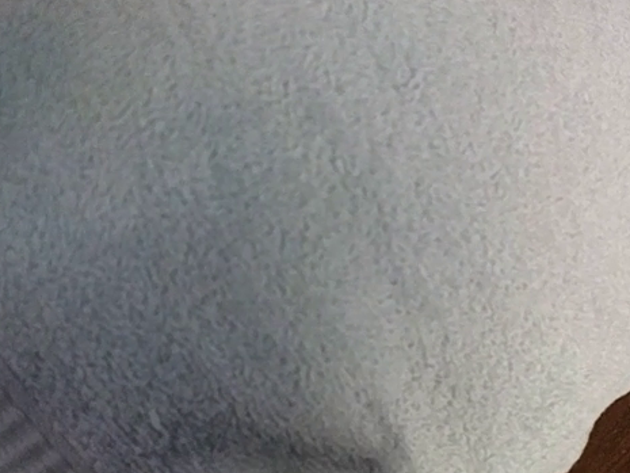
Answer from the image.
- nearer of pixel 622,231 and pixel 248,241: Pixel 248,241
- pixel 323,137 depth (from camera): 0.082 m
- straight-line distance pixel 389,305 to pixel 419,236: 0.015 m
- distance camera to pixel 420,373: 0.098 m
- pixel 419,236 depth (from camera): 0.091 m
- depth at pixel 389,305: 0.092 m
- pixel 328,137 observed depth: 0.083 m
- dist pixel 622,231 to pixel 328,137: 0.096 m
